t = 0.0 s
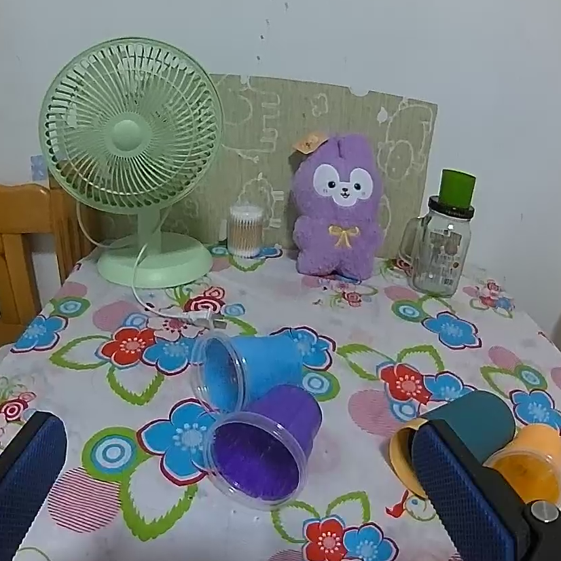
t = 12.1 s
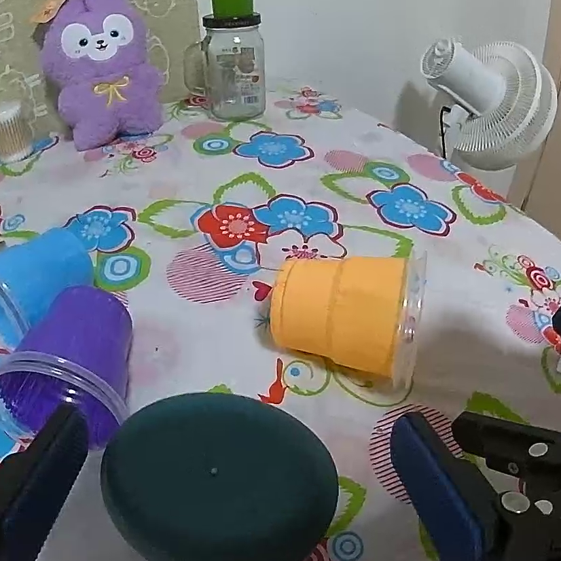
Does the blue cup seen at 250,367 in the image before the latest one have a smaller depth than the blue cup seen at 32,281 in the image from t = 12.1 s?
nope
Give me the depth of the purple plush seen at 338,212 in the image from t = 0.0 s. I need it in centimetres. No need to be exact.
roughly 59 centimeters
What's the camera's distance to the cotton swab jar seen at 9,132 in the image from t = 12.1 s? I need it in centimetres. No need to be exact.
roughly 46 centimeters
